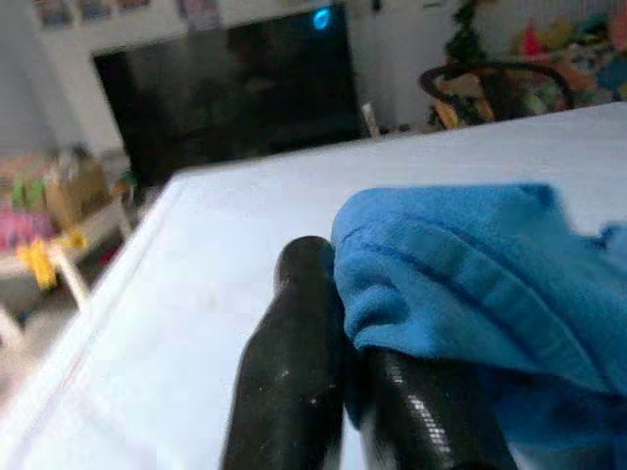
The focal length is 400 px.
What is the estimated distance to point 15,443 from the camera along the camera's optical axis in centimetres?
20.9

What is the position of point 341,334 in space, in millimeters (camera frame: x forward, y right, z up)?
(64, 3, -16)

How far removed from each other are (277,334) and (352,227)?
0.029m

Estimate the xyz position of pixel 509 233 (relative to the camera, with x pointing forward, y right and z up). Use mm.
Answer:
(67, 32, 1)

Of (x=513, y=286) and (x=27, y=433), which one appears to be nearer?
(x=513, y=286)

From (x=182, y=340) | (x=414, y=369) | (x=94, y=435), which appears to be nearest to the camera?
(x=414, y=369)

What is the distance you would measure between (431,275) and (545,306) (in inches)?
0.69

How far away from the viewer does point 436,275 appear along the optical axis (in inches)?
2.59

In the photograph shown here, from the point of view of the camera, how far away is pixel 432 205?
72 millimetres

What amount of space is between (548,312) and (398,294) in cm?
2.3

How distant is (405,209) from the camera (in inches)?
2.89

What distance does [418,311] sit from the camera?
0.202ft

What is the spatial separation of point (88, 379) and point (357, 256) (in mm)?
244

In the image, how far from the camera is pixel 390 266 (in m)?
0.067

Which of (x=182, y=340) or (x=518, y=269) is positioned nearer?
(x=518, y=269)

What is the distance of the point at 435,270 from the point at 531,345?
0.019 metres

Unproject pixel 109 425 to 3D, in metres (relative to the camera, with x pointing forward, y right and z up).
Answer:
(0.207, -0.112, -0.099)

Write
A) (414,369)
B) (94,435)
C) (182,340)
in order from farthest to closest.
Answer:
1. (182,340)
2. (94,435)
3. (414,369)

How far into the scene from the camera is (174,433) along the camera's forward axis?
19.4cm

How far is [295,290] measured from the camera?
7.0cm

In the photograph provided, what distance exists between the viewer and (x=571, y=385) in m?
0.068

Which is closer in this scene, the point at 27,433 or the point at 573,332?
the point at 573,332
